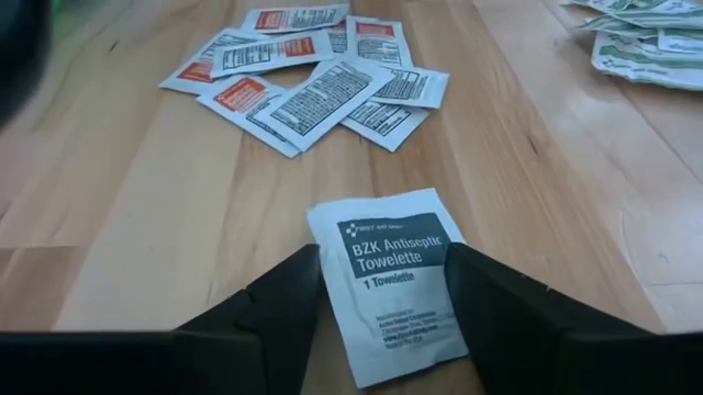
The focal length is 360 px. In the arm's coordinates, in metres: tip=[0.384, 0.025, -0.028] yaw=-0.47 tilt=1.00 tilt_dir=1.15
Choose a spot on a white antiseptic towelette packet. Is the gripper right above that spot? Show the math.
White antiseptic towelette packet: at (383, 279)
Where the gripper would land: (386, 262)
Offset right in the picture ≈ -0.002 m
Offset up in the picture ≈ -0.005 m
Picture right, in the arm's axes = (cos(yaw), sin(yaw)) = (cos(-0.47), sin(-0.47)) = (0.892, -0.453)
Picture up, in the arm's axes = (-sin(yaw), cos(yaw)) = (0.453, 0.892)
Move = offset right × picture right + offset up × picture up = -0.002 × (0.892, -0.453) + (-0.005) × (0.453, 0.892) = (-0.004, -0.004) m
Goal = tip + move = (0.384, 0.025) + (-0.004, -0.004) = (0.380, 0.021) m
Distance to move = √((-0.004)² + (-0.004)²) = 0.006 m
Lined up (within 0.02 m)? 0.006 < 0.02, so yes
